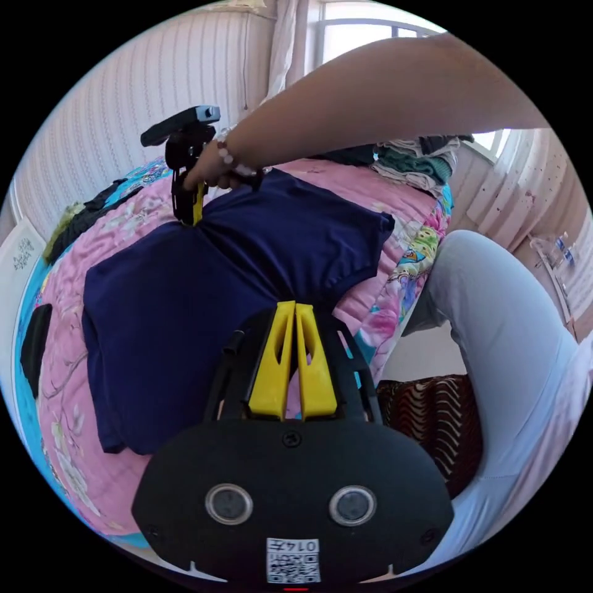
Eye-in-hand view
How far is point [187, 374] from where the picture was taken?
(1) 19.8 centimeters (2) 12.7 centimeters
2
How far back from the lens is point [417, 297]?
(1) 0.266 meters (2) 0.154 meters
1
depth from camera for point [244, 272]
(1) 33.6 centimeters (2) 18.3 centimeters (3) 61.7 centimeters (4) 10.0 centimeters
2
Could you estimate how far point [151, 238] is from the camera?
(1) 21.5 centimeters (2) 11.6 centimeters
1
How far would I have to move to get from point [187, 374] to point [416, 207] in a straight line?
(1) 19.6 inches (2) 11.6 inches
1
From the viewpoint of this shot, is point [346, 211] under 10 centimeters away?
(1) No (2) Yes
1
